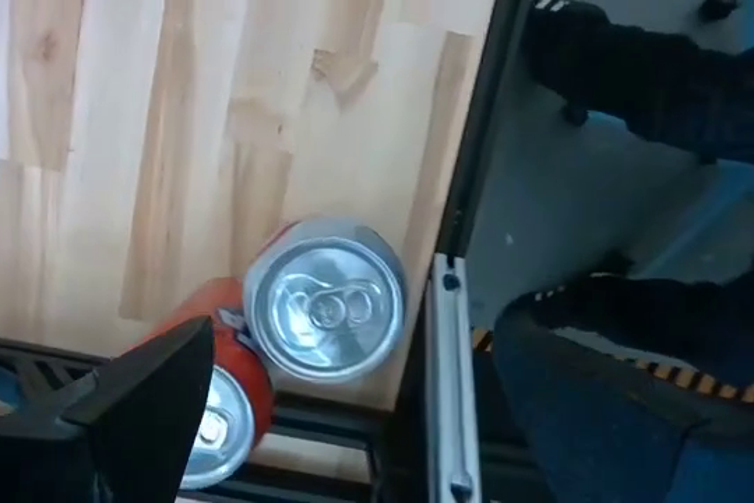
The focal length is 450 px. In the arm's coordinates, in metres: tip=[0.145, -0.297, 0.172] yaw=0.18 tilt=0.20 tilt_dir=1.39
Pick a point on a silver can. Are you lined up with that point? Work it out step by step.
Silver can: pixel (326, 301)
Going straight down, the gripper lands at: (333, 286)
Error right in the picture: about -0.002 m
Error up in the picture: about -0.006 m
Picture right, in the arm's axes = (cos(yaw), sin(yaw)) = (cos(0.18), sin(0.18)) = (0.984, 0.179)
Picture up, in the arm's axes = (-sin(yaw), cos(yaw)) = (-0.179, 0.984)
Move = error right * picture right + error up * picture up = -0.002 * (0.984, 0.179) + (-0.006) * (-0.179, 0.984) = (-0.001, -0.006) m
Target = tip + move = (0.145, -0.297) + (-0.001, -0.006) = (0.144, -0.303) m
Distance to move = sqrt((-0.001)^2 + (-0.006)^2) = 0.006 m
Lined up (within 0.02 m)? 0.006 < 0.02, so yes
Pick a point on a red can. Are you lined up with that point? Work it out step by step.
Red can: pixel (235, 425)
Going straight down, the gripper lands at: (333, 286)
Error right in the picture: about -0.036 m
Error up in the picture: about -0.053 m
Picture right, in the arm's axes = (cos(yaw), sin(yaw)) = (cos(0.18), sin(0.18)) = (0.984, 0.179)
Picture up, in the arm's axes = (-sin(yaw), cos(yaw)) = (-0.179, 0.984)
Move = error right * picture right + error up * picture up = -0.036 * (0.984, 0.179) + (-0.053) * (-0.179, 0.984) = (-0.026, -0.059) m
Target = tip + move = (0.145, -0.297) + (-0.026, -0.059) = (0.119, -0.356) m
Distance to move = sqrt((-0.026)^2 + (-0.059)^2) = 0.064 m
Lined up (within 0.02 m)? 0.064 >= 0.02, so no
